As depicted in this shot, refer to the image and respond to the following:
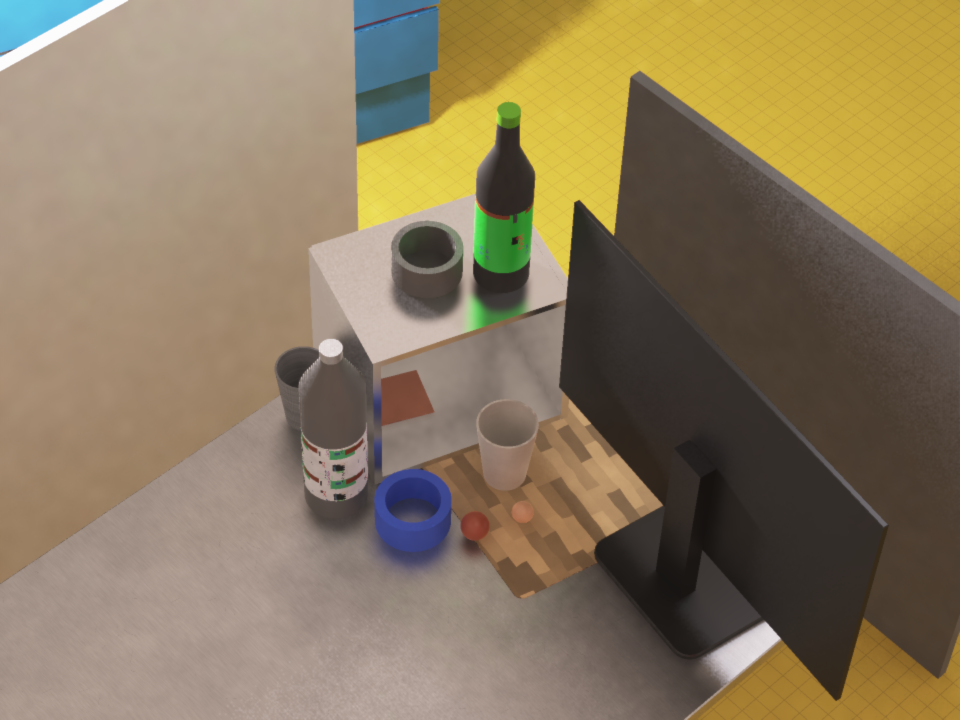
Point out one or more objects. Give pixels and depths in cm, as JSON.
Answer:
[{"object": "bottle", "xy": [334, 434], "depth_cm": 300.6}]

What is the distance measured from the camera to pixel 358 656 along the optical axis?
9.874ft

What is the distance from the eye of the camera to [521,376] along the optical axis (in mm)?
3302

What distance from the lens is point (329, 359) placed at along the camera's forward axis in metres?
2.934

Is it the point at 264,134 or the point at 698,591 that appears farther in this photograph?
the point at 264,134

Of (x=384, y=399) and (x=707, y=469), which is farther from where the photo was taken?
(x=384, y=399)

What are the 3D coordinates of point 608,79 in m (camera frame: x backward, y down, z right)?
(-4.598, -0.560, 0.257)

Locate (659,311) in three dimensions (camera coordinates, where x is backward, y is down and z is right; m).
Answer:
(-2.819, -0.059, 0.220)

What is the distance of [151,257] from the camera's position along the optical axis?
11.340 ft

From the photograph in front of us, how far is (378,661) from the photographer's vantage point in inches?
118.32

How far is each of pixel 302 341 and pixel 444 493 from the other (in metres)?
0.845

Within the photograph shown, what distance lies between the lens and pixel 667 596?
3.068 meters

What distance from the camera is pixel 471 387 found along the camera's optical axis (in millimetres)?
3286

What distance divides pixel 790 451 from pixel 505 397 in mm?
675

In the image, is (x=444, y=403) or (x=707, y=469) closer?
(x=707, y=469)

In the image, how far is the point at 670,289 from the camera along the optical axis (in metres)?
3.706

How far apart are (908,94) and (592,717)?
2037 mm

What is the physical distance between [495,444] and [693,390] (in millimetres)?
365
